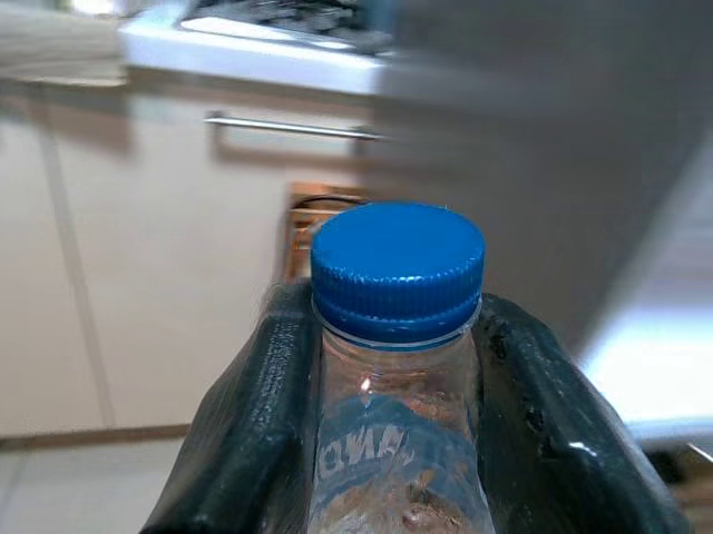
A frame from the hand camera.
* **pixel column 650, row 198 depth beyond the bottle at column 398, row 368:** 11.1 cm
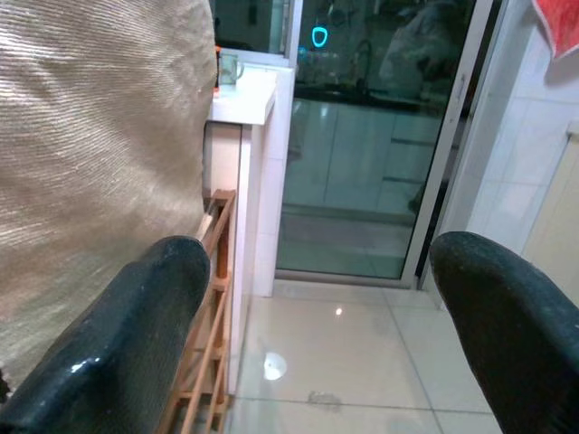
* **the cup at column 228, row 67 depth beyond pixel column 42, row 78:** 80.3 cm
